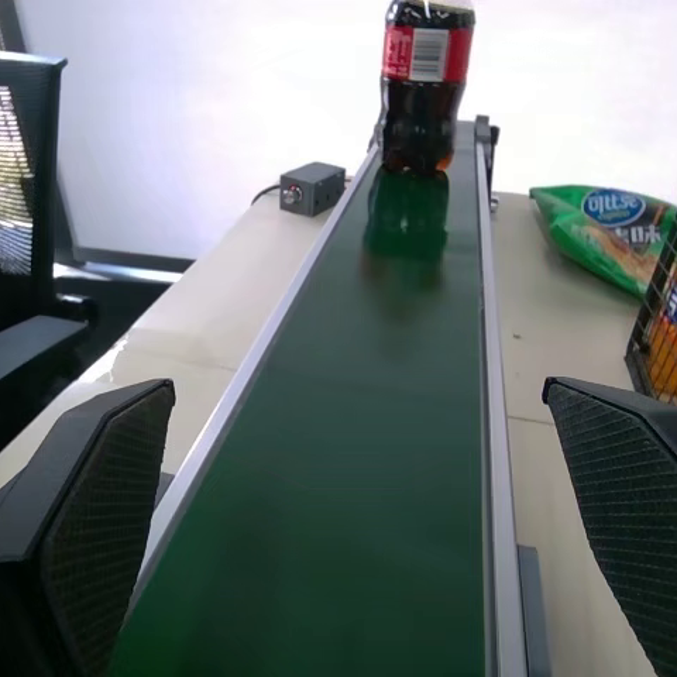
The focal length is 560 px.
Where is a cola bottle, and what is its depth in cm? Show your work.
Position in the image: (428, 34)
Endpoints: (380, 81), (463, 89)
Apparent size = sqrt((463 - 380)^2 + (89 - 81)^2) = 83 px
Actual size ≈ 5.6 cm
Depth = focal length * actual size / apparent size = 560 * 5.6 / 83 = 37.8 cm
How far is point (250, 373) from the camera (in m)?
0.196
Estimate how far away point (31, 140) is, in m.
0.656
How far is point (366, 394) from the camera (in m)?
0.187
